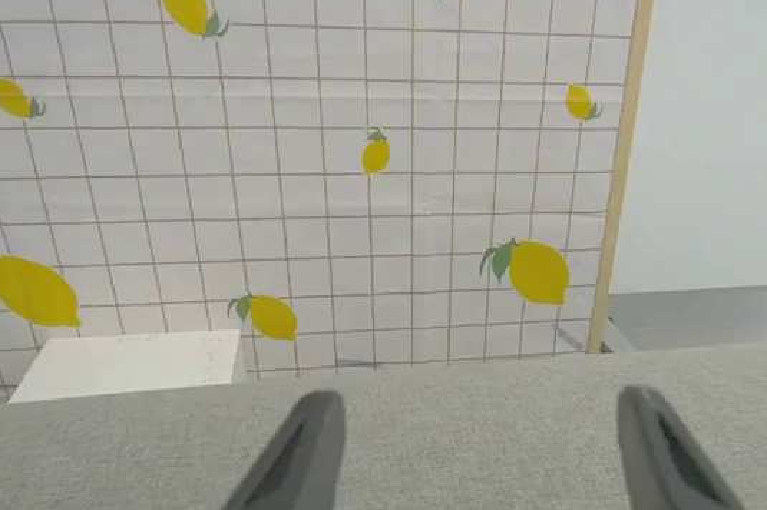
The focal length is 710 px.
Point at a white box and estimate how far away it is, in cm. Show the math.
Pixel: (128, 366)
Opposite edges: (28, 371), (238, 352)
Size in pixels = sqrt((238 - 28)^2 + (371 - 352)^2) = 211 px
True size: about 23.1 cm
Distance from the camera = focal length * true size / size in pixels = 710 * 23.1 / 211 = 77.7 cm
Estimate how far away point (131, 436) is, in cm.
33.0
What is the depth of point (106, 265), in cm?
81.1
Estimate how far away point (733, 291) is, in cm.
122.4
